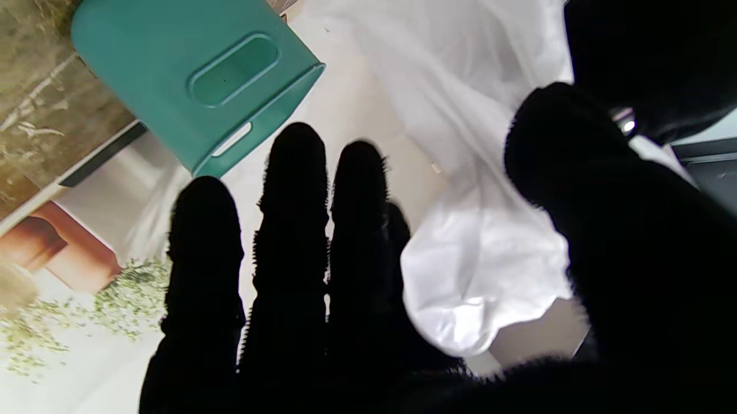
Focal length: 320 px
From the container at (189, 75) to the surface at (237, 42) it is 4.7 cm.
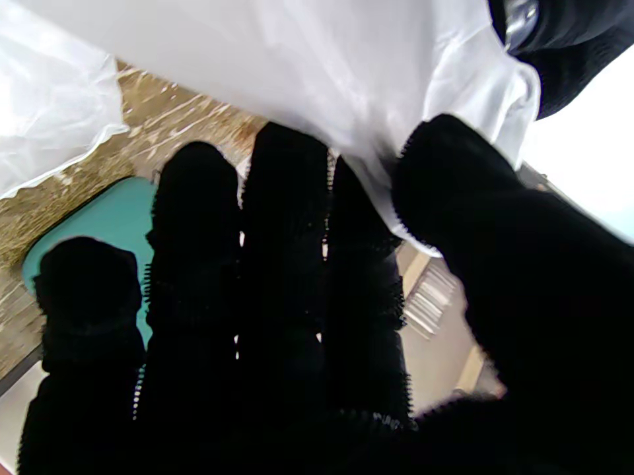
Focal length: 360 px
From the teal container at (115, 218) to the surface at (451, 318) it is 74.2 cm.
